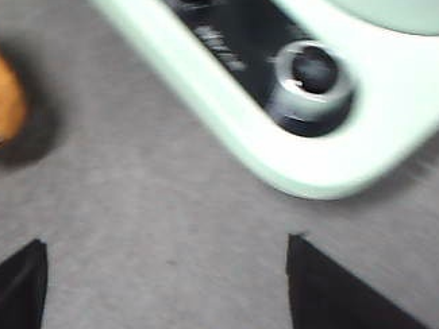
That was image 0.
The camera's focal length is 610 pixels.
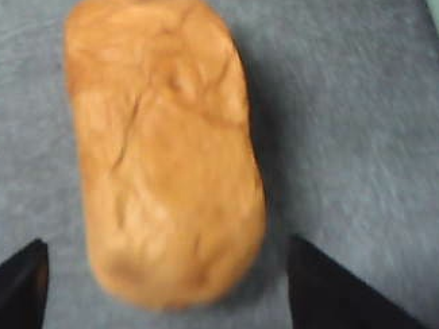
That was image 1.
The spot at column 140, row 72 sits 15.4 centimetres from the camera.
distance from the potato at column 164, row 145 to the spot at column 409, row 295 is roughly 9.7 centimetres
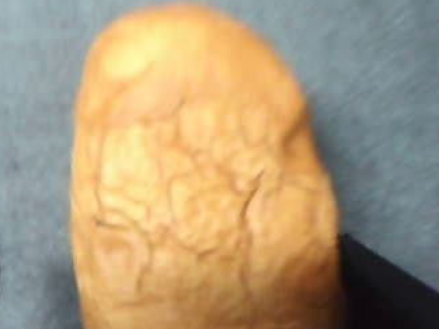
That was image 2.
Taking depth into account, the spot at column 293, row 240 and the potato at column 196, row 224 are 1.7 centimetres apart.
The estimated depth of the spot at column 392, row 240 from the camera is 16.3 centimetres.
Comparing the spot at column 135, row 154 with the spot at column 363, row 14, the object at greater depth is the spot at column 363, row 14.
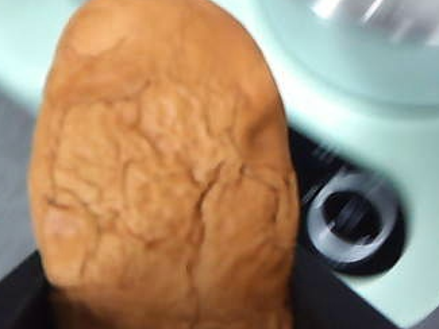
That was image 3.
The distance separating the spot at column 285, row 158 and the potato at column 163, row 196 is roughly 2.5 centimetres.
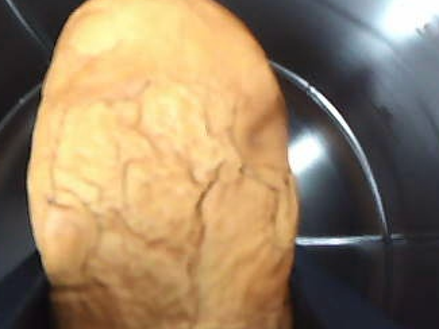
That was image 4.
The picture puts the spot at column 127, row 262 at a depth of 9.9 centimetres.
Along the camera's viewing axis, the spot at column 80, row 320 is 10.0 centimetres out.
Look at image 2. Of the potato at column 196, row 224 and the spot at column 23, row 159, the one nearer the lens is the potato at column 196, row 224.
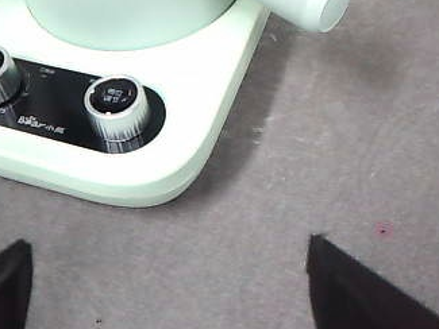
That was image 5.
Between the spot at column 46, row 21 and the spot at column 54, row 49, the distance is 1.8 centimetres.
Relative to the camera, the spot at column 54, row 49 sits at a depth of 37.1 centimetres.
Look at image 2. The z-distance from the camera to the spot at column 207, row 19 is 11.6 centimetres.
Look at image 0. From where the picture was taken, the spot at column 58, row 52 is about 34.6 centimetres away.
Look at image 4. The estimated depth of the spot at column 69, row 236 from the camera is 10.0 centimetres.
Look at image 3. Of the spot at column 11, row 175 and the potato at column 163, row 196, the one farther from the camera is the spot at column 11, row 175.
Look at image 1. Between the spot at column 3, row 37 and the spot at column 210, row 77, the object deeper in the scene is the spot at column 3, row 37.
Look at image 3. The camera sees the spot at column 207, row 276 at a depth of 10.2 centimetres.
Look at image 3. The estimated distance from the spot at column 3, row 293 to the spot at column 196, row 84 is 4.7 centimetres.
